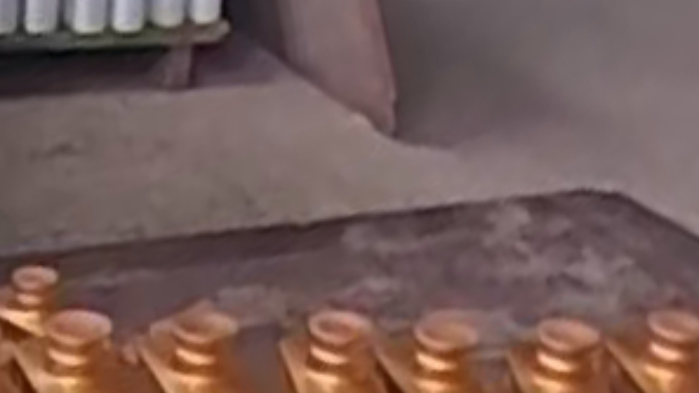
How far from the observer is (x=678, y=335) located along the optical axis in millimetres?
1056

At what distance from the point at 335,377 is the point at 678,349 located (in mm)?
210

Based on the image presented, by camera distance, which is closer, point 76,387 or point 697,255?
point 76,387

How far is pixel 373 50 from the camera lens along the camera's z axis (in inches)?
113.05

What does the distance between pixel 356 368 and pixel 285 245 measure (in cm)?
107.8

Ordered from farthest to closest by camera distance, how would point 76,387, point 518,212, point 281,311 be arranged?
point 518,212 > point 281,311 > point 76,387

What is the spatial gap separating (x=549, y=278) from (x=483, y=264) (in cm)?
7.9

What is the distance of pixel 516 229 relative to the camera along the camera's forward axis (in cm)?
213.3

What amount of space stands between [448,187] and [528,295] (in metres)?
0.658

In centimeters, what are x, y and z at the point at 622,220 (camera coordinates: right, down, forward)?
(34.1, 3.0, 219.1)

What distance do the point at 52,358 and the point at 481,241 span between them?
3.815 ft

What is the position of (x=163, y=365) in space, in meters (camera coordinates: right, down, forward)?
(-0.109, 0.099, 1.003)

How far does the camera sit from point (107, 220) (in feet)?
8.037

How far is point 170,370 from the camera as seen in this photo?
1006 mm

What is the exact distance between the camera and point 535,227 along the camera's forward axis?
7.067 ft

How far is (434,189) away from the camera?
2.653 m

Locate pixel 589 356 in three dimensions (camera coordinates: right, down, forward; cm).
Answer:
(14.3, 9.6, 104.2)

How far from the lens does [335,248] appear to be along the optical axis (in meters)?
2.067

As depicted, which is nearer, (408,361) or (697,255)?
(408,361)

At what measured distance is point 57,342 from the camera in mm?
976

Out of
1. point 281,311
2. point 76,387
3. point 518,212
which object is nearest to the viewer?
point 76,387

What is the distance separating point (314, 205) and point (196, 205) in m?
0.174
